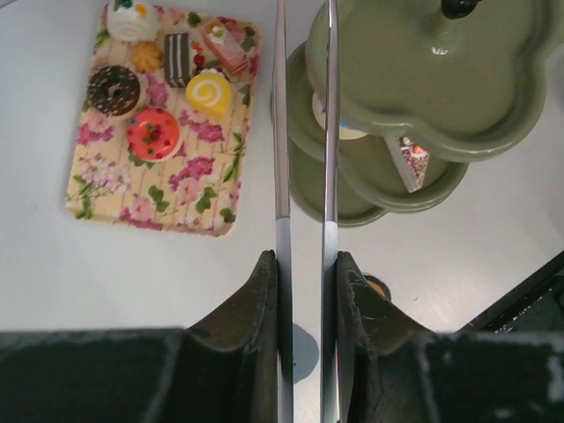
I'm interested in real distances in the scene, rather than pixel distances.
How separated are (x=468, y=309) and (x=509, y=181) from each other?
0.192m

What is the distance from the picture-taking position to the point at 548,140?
0.521 m

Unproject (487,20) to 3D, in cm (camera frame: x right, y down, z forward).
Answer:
(16.0, -14.9, 28.0)

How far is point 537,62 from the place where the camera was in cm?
26.9

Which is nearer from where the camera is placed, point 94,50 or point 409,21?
point 409,21

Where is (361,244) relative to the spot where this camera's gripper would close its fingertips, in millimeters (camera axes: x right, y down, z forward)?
(98, 27, 361)

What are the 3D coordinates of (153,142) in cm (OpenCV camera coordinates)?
(-15.8, -8.6, 48.6)

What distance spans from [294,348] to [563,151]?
1.575ft

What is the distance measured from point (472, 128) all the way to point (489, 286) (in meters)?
0.323

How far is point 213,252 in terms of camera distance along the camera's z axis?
0.510 meters

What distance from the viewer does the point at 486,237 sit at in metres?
0.510

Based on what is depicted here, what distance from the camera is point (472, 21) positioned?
281 mm

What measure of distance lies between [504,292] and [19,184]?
2.187 feet

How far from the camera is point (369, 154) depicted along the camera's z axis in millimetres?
379

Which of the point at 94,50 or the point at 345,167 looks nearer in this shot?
the point at 345,167

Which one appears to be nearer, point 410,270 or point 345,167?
point 345,167

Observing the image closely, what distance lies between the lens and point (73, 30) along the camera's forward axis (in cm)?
53.6

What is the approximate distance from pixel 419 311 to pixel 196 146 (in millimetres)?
374

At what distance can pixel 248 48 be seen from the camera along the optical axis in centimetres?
52.6

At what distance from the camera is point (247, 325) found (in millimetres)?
78

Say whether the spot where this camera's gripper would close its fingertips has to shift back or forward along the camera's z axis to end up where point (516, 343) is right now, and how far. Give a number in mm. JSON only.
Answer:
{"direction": "back", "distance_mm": 117}

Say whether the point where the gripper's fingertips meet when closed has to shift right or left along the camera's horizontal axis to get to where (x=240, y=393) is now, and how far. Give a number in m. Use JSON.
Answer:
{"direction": "left", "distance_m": 0.018}

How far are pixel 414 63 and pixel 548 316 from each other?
43.8 centimetres

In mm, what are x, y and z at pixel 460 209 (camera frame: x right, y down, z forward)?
(252, -3, 513)

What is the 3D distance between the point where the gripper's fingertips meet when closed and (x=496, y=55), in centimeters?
24.4

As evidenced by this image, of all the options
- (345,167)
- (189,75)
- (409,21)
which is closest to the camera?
(409,21)

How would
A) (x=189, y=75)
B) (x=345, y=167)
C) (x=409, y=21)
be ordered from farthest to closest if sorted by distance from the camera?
(x=189, y=75) > (x=345, y=167) > (x=409, y=21)
